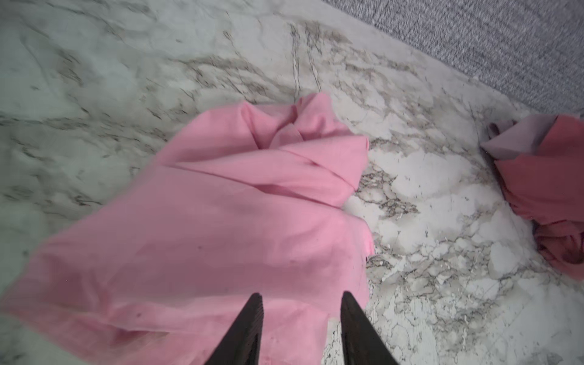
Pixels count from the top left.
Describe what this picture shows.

A rumpled pink cloth lies on a grey and white marble-patterned surface, with a red cloth at the right and the dark tips of a gripper at the bottom.

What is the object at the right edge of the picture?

A crumpled red cloth

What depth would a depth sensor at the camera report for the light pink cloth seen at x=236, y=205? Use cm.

about 15.3 cm

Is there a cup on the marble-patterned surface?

No, there is no cup in view.

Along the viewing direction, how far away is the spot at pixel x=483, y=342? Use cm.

about 26.6 cm

